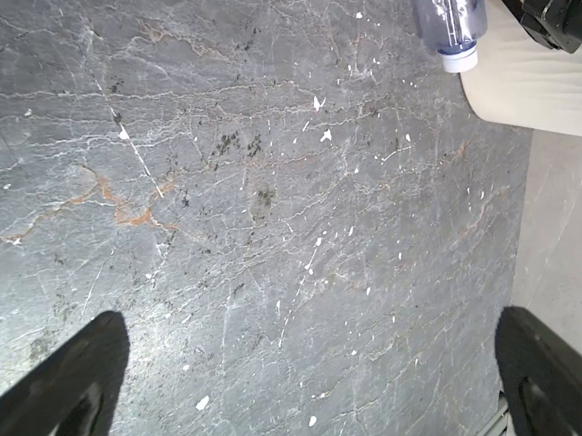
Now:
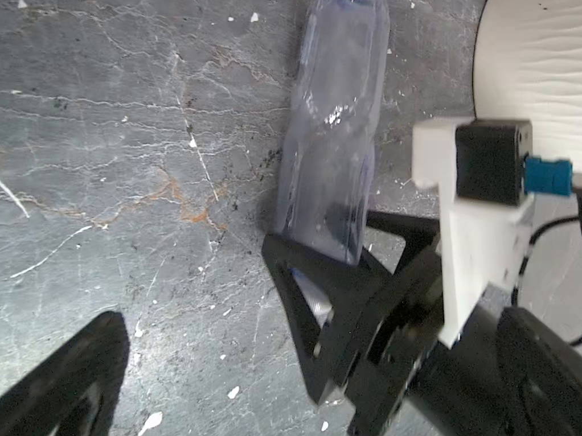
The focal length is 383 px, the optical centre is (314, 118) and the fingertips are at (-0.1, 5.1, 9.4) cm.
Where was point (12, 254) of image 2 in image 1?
out of view
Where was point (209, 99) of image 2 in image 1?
[140, 81]
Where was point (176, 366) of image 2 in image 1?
[128, 386]
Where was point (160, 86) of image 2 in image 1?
[72, 69]
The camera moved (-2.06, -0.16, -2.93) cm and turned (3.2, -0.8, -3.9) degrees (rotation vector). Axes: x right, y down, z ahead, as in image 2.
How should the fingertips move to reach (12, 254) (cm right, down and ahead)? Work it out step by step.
In image 1: out of view, so can't triangulate
Depth by eye ~ 15.7 cm
Right of the camera ~ -12.4 cm
Down from the camera ~ 5.2 cm
Offset = (right, down, depth) - fingertips = (-12.4, 5.2, 15.7) - (-0.1, 5.1, 9.4) = (-12.3, 0.1, 6.3) cm
Between the fingers? no
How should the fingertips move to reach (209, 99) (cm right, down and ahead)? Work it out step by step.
In image 1: (140, 81)
Lens distortion: small
Corrected for the turn = (140, 81) rotated by (-3.2, 0.8, 3.9) degrees = (149, 91)
Shift in x = 149 - 209 = -60 px
Pixels from centre = 149 - 314 = -165 px
Depth = (focal length * move right - pixels from centre * move ahead) / shift = (383 * (-2.06) - (-165) * (-2.93)) / (-60) = (-788.98 - 483.45) / (-60) = -1272.43 / (-60) = 21.2 cm
Right of the camera = (x - centre x) * depth / focal length = (209 - 314) * 21.2 / 383 = -5.8 cm
Down from the camera = (y - centre y) * depth / focal length = (99 - 118) * 21.2 / 383 = -1.1 cm
Offset = (right, down, depth) - fingertips = (-5.8, -1.1, 21.2) - (-0.1, 5.1, 9.4) = (-5.7, -6.2, 11.8) cm
Between the fingers? no
